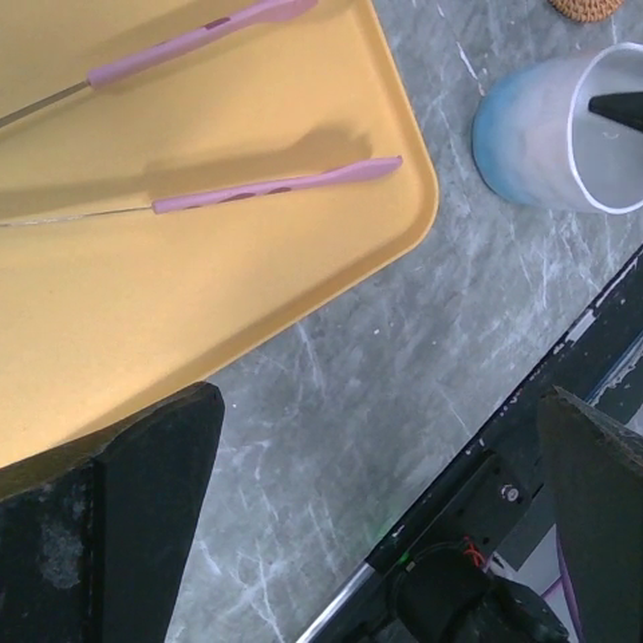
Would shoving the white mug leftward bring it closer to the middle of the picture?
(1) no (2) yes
2
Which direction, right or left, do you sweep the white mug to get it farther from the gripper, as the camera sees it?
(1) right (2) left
1
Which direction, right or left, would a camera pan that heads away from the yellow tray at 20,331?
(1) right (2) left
1
